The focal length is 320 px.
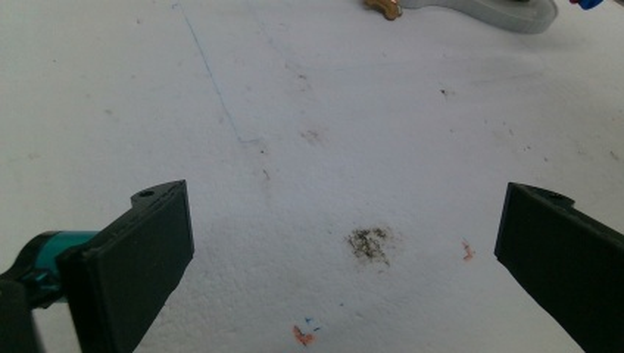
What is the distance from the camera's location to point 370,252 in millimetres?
158

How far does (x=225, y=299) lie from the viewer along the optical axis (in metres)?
0.13

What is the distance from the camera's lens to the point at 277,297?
136 mm

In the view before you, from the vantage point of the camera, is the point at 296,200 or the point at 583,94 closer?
the point at 296,200

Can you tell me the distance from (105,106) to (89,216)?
0.07 meters

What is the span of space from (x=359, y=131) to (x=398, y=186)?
0.04 meters

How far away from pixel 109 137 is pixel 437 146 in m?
0.20

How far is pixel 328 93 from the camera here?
22.2 centimetres

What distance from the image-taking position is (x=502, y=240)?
92 mm

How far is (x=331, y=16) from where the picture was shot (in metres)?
0.28

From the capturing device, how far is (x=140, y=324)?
0.07 metres

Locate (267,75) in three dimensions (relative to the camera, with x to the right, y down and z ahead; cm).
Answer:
(-3.1, -6.9, 21.8)

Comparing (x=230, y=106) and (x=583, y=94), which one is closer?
(x=230, y=106)

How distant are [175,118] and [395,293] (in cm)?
14.8

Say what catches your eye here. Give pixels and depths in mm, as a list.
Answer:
- dark stain [371, 244]: 160 mm
- mat [309, 111]: 207 mm

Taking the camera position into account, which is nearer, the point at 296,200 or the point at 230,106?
the point at 296,200

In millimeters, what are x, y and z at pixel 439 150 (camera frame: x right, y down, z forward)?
(85, -17, 213)

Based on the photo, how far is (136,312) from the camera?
0.07 metres
